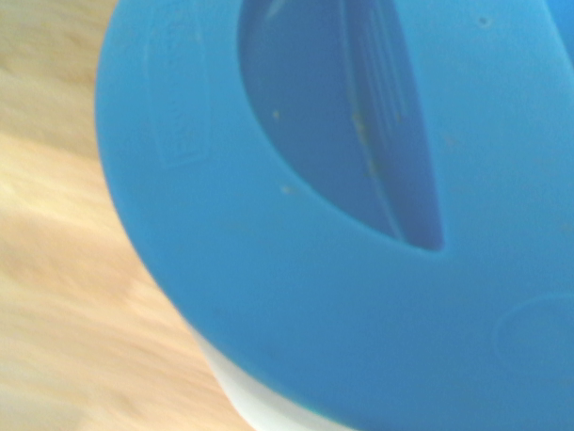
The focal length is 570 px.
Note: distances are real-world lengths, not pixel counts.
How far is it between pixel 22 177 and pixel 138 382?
179mm

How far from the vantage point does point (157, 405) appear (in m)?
0.390

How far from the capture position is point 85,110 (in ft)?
1.496

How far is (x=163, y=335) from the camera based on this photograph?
40.5 cm

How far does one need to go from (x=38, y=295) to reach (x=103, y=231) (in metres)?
0.062

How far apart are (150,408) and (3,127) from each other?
0.801 feet

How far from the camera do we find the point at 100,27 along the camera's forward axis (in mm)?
480

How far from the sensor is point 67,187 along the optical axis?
43.5 centimetres

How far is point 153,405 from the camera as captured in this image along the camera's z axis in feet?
1.279

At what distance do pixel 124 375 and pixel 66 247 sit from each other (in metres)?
0.103

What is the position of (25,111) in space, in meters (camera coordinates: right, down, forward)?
(-0.206, -0.082, 0.453)

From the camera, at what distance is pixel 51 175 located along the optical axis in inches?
17.23

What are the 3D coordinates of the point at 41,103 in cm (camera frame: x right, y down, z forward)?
(-19.4, -8.9, 45.6)

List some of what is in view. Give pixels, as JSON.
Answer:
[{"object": "blue lid", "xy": [342, 224]}]

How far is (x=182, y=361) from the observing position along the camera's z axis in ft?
1.310
